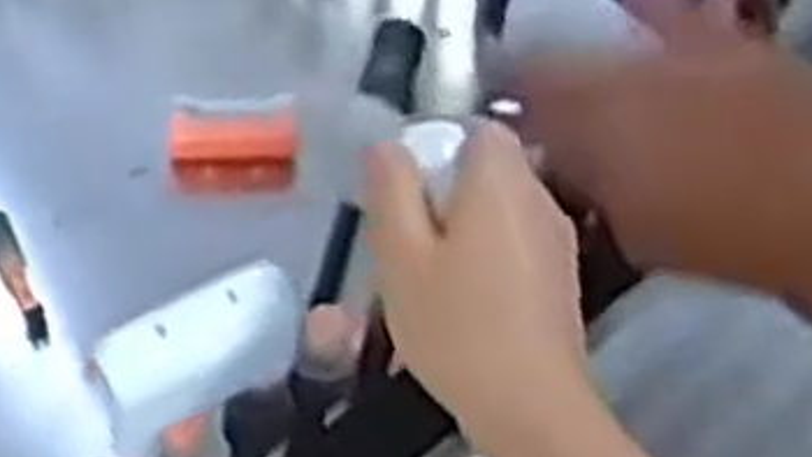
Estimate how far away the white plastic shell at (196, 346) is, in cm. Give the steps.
Edges: (106, 404), (300, 301)
Real size ~ 7.4 cm
Size in the image = sqrt((300 - 106)**2 + (404 - 301)**2) = 220 px
Focal length ~ 1610 px
Depth = focal length * real size / size in the image = 1610 * 7.4 / 220 = 54.2 cm
